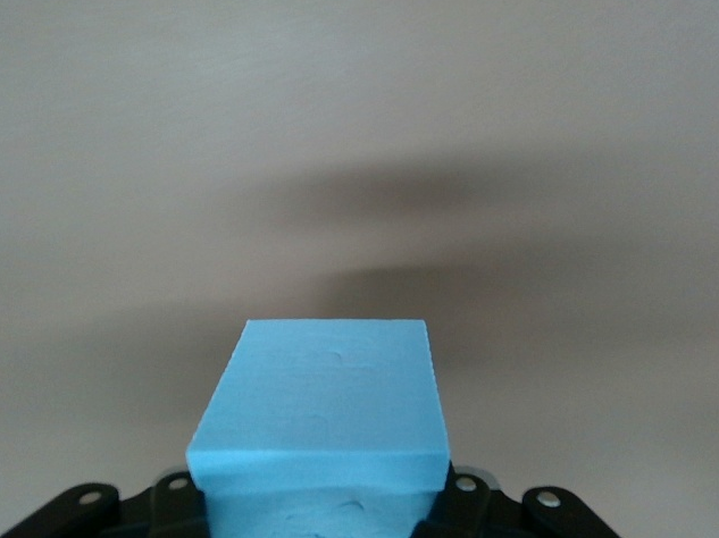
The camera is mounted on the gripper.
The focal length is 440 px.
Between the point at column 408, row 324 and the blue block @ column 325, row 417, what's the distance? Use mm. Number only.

50

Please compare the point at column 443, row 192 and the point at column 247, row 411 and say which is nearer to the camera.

point at column 247, row 411

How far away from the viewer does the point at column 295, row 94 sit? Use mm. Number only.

210

